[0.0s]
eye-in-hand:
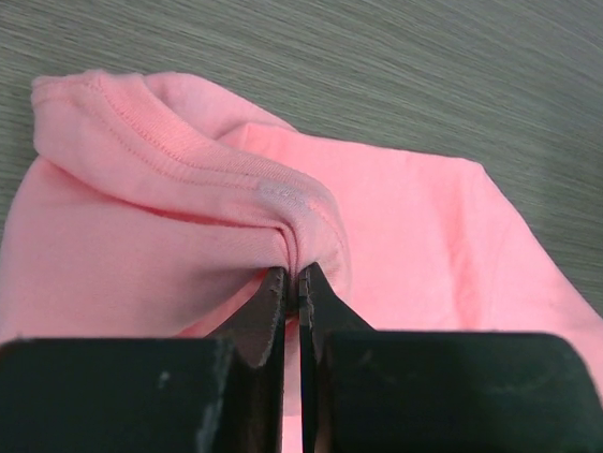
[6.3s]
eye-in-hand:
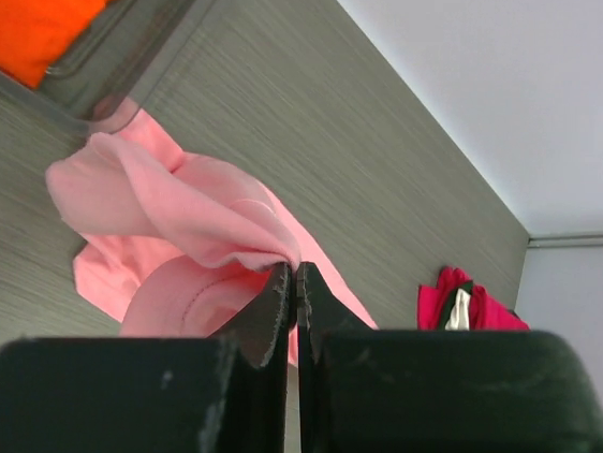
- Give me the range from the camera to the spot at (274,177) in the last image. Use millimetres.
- 549 mm
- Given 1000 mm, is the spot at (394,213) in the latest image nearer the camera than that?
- yes
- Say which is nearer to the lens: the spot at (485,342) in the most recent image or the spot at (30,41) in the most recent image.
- the spot at (485,342) in the most recent image
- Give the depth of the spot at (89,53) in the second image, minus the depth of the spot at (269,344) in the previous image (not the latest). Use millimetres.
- 343 mm
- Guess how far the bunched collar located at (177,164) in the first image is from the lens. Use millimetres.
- 163 mm
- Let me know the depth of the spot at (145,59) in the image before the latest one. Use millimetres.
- 219 mm
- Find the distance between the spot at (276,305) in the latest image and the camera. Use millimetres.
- 101 mm
